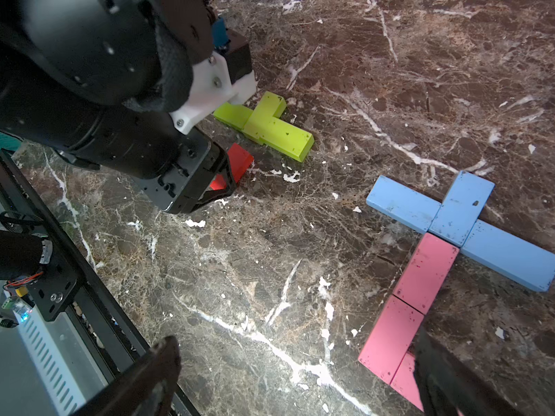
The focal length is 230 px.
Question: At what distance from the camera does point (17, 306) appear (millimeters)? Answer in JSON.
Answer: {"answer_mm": 380}

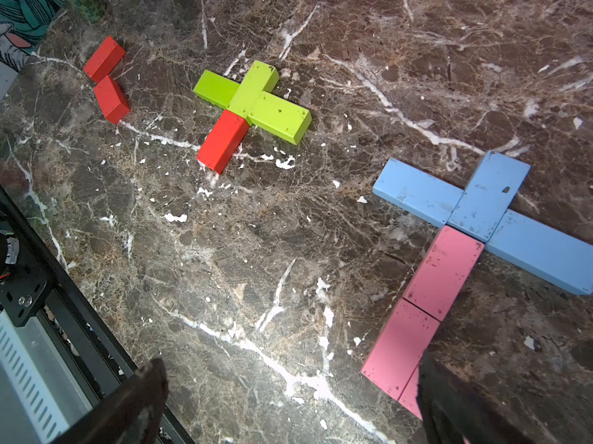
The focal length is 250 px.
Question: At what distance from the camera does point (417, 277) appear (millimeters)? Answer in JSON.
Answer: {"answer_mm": 188}

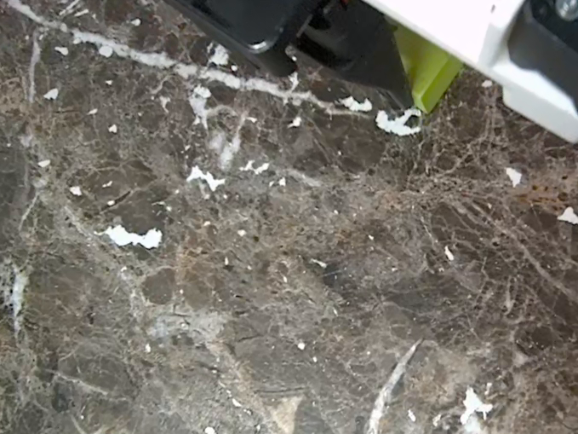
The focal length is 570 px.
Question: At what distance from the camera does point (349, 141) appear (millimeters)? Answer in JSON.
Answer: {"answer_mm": 263}

